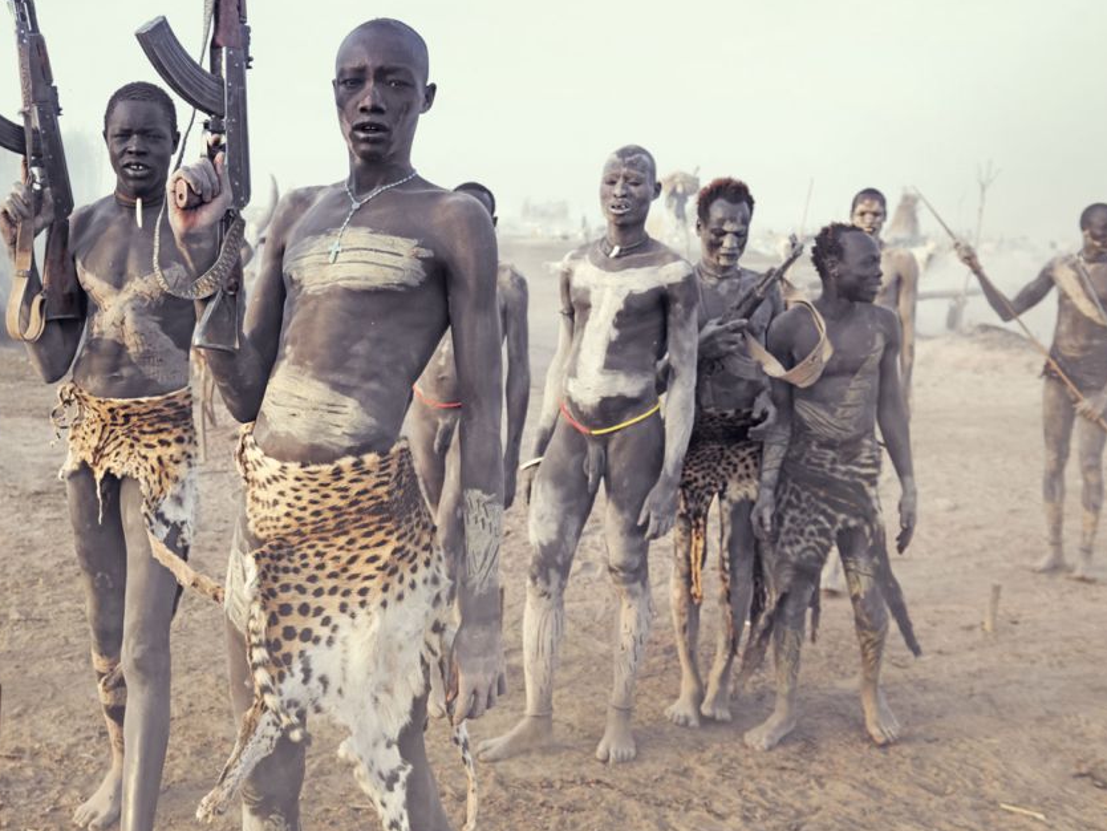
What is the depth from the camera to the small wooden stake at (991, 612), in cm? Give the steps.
Opposite edges: (996, 582), (988, 635)
Actual size across the view ≈ 32.8 cm
Size in pixels = √((996 − 988)² + (635 − 582)²) = 54 px
Focal length ≈ 950 px
Depth = focal length × actual size ÷ size in pixels = 950 × 32.8 ÷ 54 = 577.0 cm
